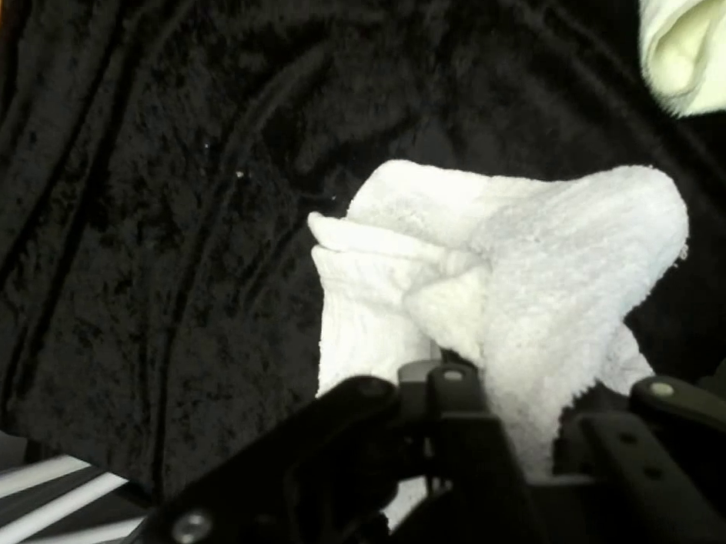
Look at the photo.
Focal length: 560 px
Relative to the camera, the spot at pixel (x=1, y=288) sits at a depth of 45.5 cm.
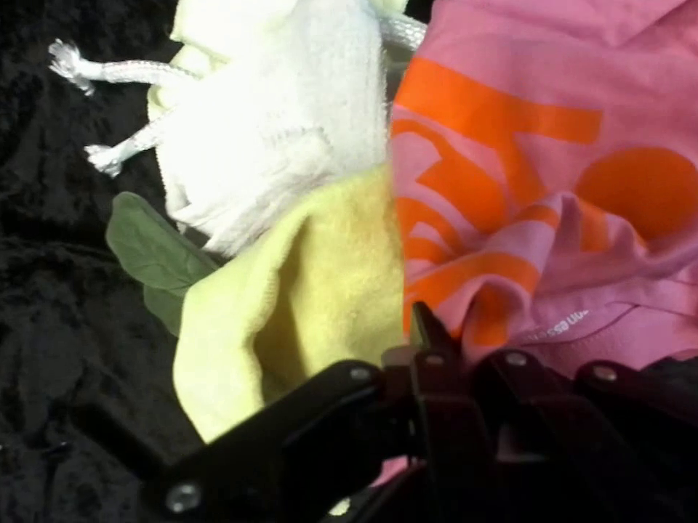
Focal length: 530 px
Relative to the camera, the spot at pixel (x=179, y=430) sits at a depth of 39.1 cm.
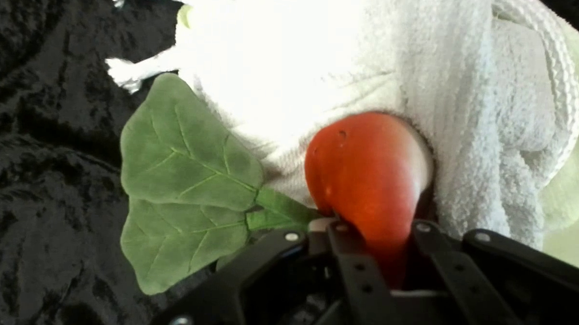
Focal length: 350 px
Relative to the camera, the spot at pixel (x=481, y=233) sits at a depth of 11.9 cm.
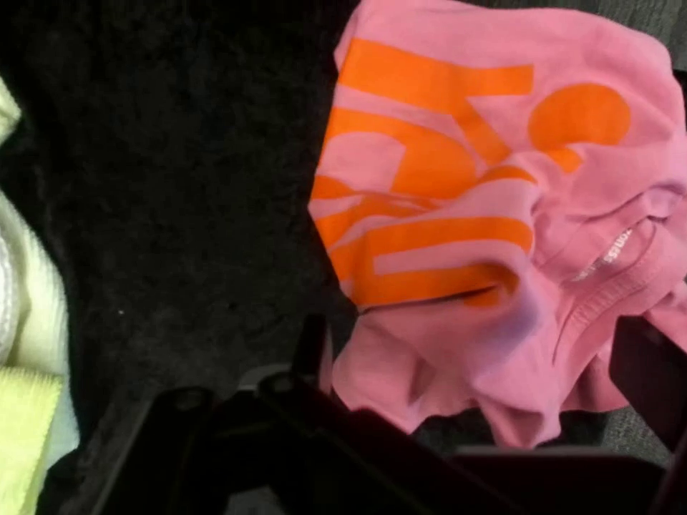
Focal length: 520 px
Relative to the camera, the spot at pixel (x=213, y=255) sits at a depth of 25.7 cm.
